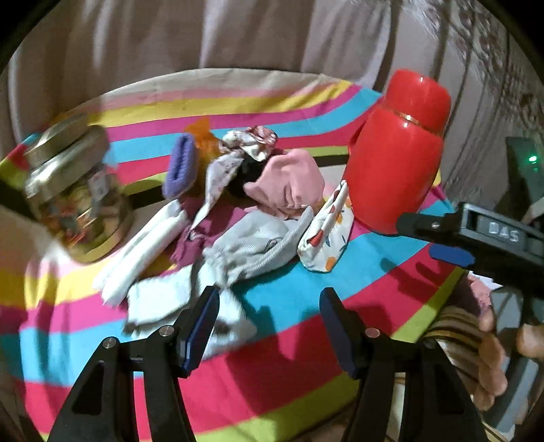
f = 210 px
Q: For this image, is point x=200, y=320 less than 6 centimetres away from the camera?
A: Nope
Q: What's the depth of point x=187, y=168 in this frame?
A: Around 19.2 centimetres
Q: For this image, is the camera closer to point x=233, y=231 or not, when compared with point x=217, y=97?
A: Yep
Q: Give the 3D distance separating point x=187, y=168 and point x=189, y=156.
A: Around 1.3 centimetres
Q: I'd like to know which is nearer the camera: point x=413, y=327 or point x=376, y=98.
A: Point x=413, y=327
